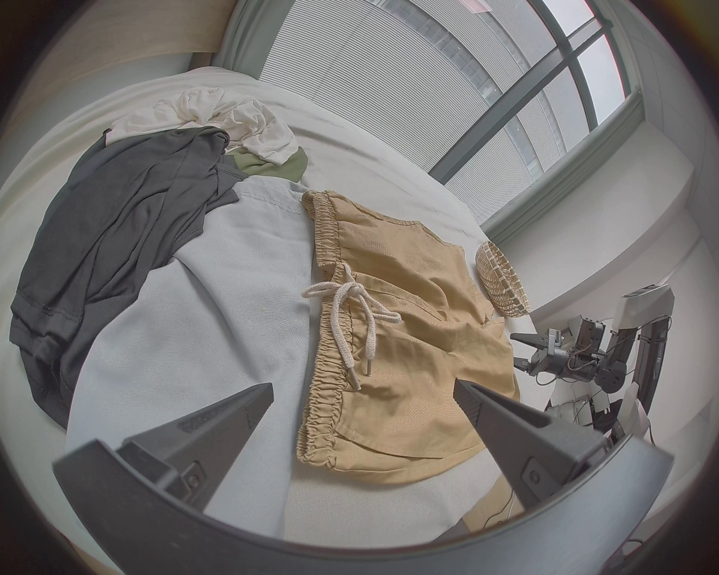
Question: Camera distance of the spot at <426, 178>, in millimeters? Format: JSON
Answer: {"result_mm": 970}

Question: camera to the spot at <489, 285> distance pls
(in millimeters) Format: JSON
Answer: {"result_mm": 495}

Question: Roughly how far is the spot at <387, 265> from the spot at <426, 178> in the actual scene, in millimeters? Format: JSON
Answer: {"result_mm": 991}

